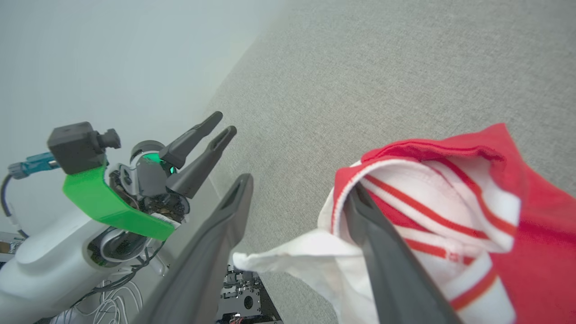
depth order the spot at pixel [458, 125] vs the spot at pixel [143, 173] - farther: The spot at pixel [143, 173].
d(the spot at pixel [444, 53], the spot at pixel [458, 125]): 3.4 inches.
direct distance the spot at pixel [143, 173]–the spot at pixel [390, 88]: 10.4 inches.
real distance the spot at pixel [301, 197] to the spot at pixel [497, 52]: 9.2 inches.
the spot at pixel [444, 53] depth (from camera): 8.5 inches.
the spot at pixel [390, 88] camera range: 8.9 inches.
